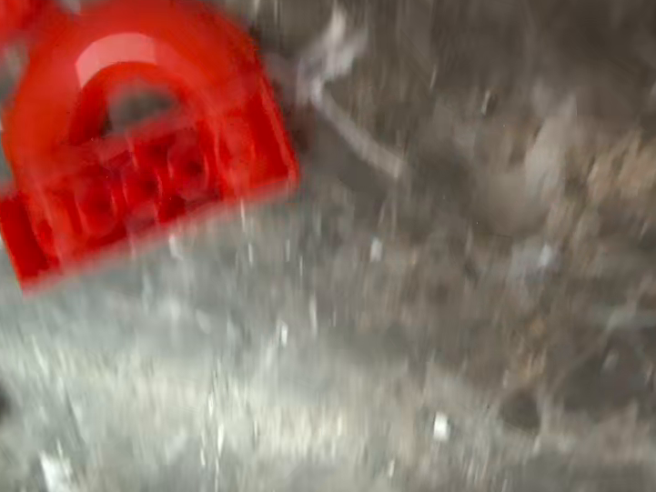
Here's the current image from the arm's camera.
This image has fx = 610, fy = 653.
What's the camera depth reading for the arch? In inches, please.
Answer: 8.4 in
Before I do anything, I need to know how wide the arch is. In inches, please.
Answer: 3.4 in
